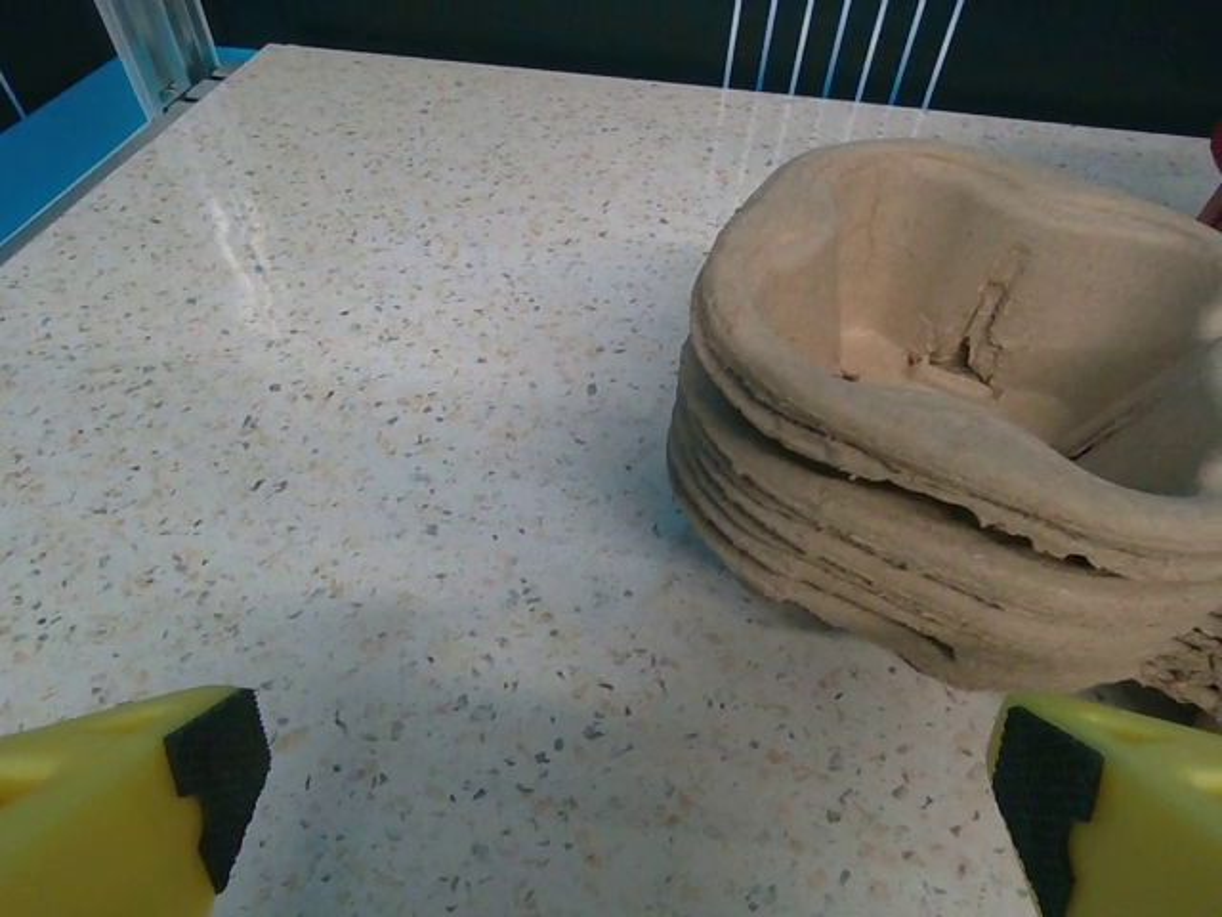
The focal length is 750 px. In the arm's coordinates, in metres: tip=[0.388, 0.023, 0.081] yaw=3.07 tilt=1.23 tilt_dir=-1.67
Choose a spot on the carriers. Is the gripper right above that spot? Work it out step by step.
Carriers: pixel (955, 421)
Where the gripper would land: (598, 881)
Error right in the image ~ 0.049 m
Error up in the image ~ 0.041 m
Image right, in the arm's axes = (cos(yaw), sin(yaw)) = (cos(3.07), sin(3.07)) = (-0.997, 0.072)
Image up, in the arm's axes = (-sin(yaw), cos(yaw)) = (-0.072, -0.997)
Move = error right * image right + error up * image up = 0.049 * (-0.997, 0.072) + 0.041 * (-0.072, -0.997) = (-0.052, -0.037) m
New position = tip + move = (0.388, 0.023) + (-0.052, -0.037) = (0.336, -0.014) m
Length of the move = sqrt((-0.052)**2 + (-0.037)**2) = 0.064 m
Lined up (within 0.02 m)? 0.064 >= 0.02, so no
